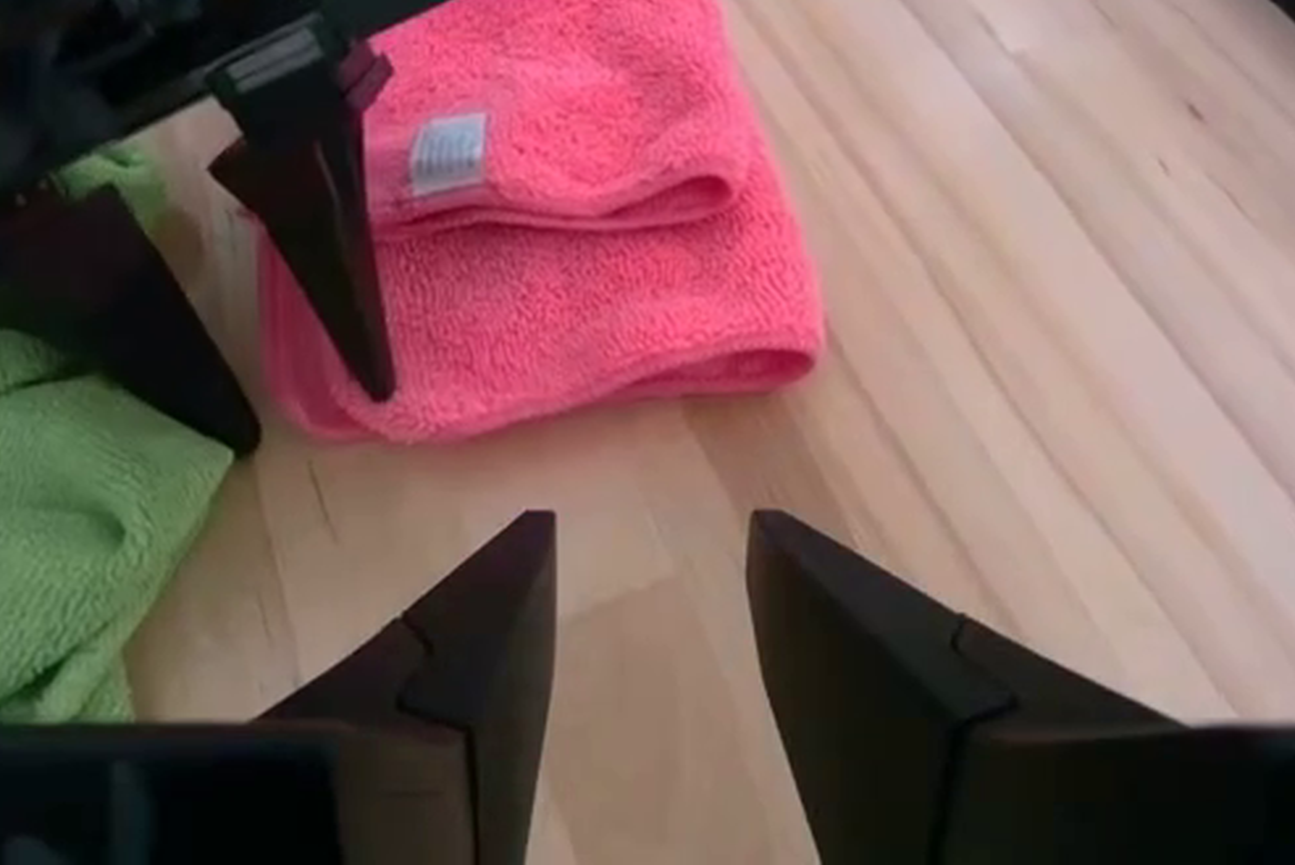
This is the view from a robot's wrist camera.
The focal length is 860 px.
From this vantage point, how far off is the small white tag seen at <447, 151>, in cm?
approx. 23.1 cm
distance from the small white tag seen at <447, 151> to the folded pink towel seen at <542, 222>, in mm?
approx. 32 mm
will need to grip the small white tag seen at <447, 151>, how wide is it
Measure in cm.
approx. 1.9 cm
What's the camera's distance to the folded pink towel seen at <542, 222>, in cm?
approx. 23.6 cm
